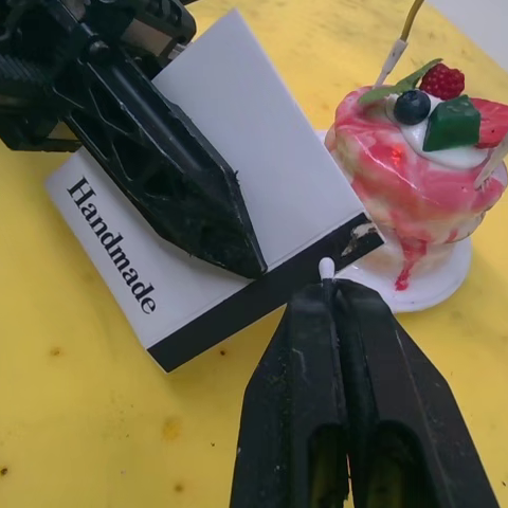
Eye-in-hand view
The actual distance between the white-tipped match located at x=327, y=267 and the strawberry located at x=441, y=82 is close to 11.5 cm.
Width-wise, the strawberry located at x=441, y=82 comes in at 1.7 cm.
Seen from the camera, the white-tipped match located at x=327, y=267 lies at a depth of 10.9 cm.
